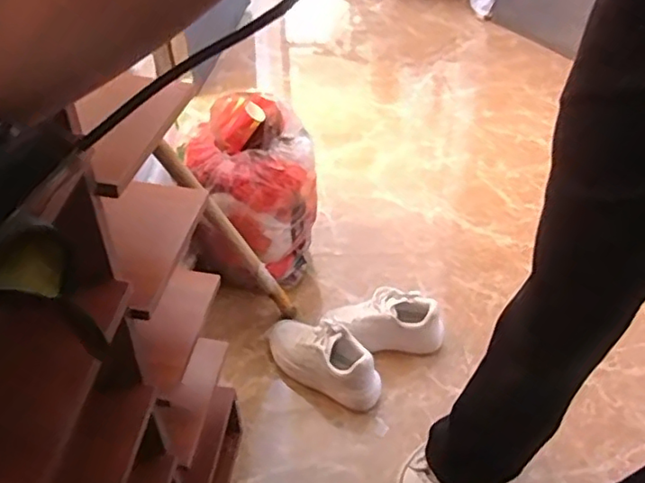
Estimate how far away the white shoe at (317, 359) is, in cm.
103.8
